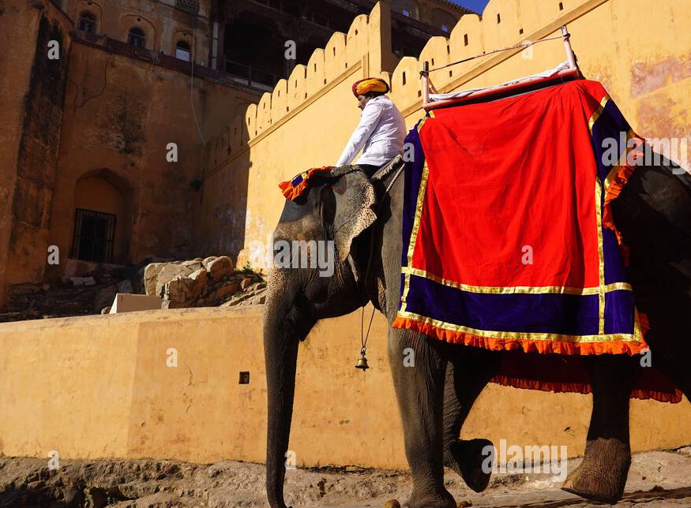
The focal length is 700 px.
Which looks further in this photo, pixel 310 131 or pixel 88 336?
pixel 310 131

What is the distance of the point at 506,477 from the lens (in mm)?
5942

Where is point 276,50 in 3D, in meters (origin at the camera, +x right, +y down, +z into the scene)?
(-2.66, -7.68, 26.80)

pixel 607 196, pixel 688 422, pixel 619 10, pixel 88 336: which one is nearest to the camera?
pixel 607 196

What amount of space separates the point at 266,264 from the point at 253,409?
957cm

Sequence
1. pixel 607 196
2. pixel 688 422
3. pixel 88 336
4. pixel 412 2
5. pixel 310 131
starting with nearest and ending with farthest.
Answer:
1. pixel 607 196
2. pixel 688 422
3. pixel 88 336
4. pixel 310 131
5. pixel 412 2

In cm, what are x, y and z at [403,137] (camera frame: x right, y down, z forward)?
(39, -79, 487)

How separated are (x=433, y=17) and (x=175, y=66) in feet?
44.2

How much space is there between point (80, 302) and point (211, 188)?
227 inches

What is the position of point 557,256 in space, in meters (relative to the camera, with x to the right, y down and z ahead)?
(1.04, 0.02, 3.54)

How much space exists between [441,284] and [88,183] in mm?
17978

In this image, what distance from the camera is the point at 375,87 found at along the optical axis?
4.89 meters

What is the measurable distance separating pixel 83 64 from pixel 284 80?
22.0 ft

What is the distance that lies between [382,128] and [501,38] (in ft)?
24.5

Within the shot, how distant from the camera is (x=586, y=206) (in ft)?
11.6

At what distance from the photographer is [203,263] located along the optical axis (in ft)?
51.5

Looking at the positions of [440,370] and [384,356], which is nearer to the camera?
[440,370]

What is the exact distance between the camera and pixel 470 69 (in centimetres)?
1199

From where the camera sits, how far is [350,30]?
1494 cm

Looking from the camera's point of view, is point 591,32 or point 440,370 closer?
point 440,370

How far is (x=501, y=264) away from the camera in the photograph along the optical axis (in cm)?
367

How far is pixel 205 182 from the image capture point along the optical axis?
2089cm

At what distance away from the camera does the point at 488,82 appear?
1170cm
